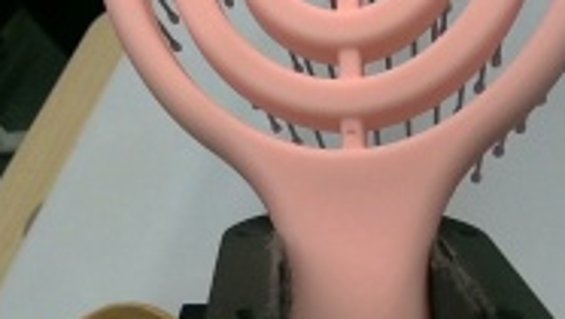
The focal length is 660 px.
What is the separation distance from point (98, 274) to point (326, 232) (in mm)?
343

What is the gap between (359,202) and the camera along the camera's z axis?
0.083m

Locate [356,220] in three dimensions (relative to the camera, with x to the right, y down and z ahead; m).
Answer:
(0.009, 0.008, 0.083)

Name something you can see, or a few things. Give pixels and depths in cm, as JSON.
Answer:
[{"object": "pink vented hairbrush", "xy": [353, 59], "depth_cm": 9.0}]

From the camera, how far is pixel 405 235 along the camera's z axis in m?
0.083

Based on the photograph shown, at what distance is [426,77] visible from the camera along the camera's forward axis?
0.280 ft

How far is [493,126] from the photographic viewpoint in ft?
0.272

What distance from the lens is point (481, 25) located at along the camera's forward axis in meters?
0.085

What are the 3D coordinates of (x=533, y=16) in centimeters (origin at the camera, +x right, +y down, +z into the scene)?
(14.2, -8.0, 38.0)

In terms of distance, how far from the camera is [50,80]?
6.883 feet

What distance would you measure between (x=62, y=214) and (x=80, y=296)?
0.080 metres

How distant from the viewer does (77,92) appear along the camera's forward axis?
0.585m

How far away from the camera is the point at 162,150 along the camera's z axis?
452 mm

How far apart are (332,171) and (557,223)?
0.243 m
